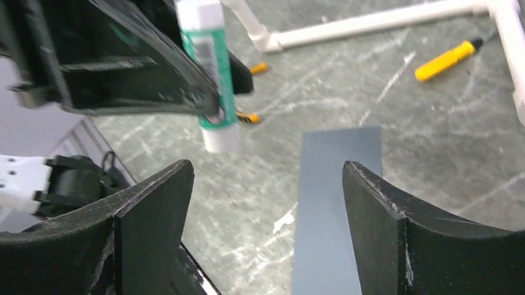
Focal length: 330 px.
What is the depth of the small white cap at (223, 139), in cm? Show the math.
True span ≈ 1.7 cm
Opposite edges: (204, 142), (238, 137)
Span in pixels = √((238 − 204)² + (142 − 137)²) = 34 px
Depth = focal length × true span ÷ span in pixels = 330 × 1.7 ÷ 34 = 16.5 cm
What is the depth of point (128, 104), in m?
0.17
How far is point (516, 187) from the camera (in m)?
0.35
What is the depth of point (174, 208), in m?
0.12
